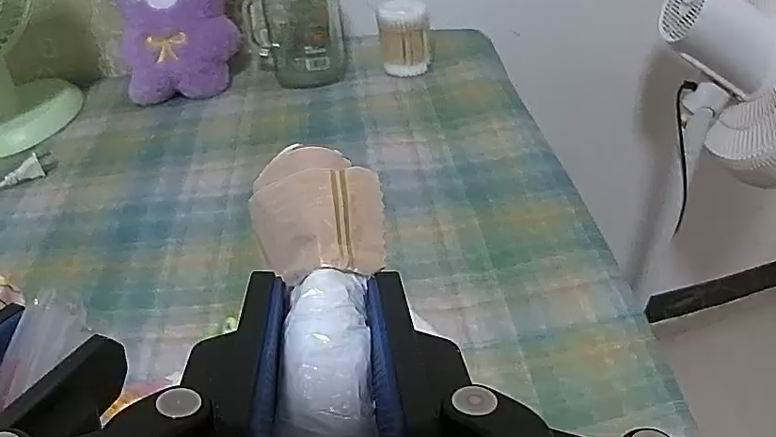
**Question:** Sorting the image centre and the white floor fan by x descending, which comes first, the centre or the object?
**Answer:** The object

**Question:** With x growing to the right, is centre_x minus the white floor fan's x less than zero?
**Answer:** Yes

